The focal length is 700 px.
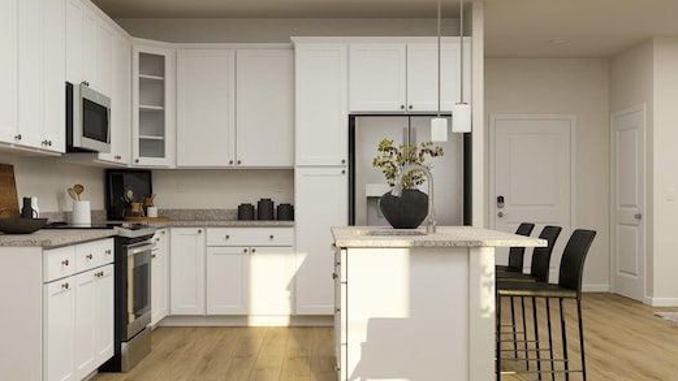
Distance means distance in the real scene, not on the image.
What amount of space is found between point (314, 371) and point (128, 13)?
151 inches

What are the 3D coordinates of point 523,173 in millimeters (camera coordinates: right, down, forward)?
(2188, -200, 8324)

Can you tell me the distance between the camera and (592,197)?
833 cm

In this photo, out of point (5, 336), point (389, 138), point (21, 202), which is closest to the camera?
point (5, 336)

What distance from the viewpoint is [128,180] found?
245 inches

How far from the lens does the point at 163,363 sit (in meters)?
4.61

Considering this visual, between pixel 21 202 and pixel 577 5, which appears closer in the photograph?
pixel 21 202

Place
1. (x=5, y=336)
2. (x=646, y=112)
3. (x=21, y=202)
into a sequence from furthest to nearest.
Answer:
1. (x=646, y=112)
2. (x=21, y=202)
3. (x=5, y=336)

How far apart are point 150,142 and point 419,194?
3008 millimetres

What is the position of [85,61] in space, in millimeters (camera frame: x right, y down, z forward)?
(-1730, -878, 4716)

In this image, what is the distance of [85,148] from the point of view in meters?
4.60

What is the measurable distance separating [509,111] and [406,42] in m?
2.73

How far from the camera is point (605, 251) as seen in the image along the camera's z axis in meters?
8.32

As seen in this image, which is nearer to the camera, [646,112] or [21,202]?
[21,202]

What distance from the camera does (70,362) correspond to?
3641 millimetres

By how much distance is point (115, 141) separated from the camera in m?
5.43

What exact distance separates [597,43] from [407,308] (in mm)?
5375

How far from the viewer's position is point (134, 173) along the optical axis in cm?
632

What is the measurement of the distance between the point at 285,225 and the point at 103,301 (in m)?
2.06

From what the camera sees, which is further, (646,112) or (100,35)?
(646,112)

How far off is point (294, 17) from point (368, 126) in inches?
54.5

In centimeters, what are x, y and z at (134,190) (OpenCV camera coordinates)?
(-185, 0, 626)

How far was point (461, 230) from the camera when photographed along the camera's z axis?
13.9 feet
